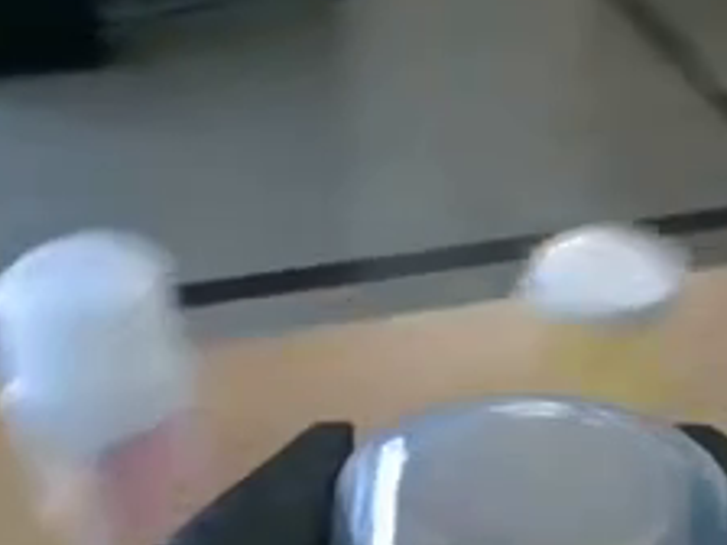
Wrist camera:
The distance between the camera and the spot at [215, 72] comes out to 261 centimetres.
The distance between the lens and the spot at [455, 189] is 218 centimetres.
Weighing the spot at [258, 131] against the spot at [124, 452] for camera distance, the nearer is the spot at [124, 452].
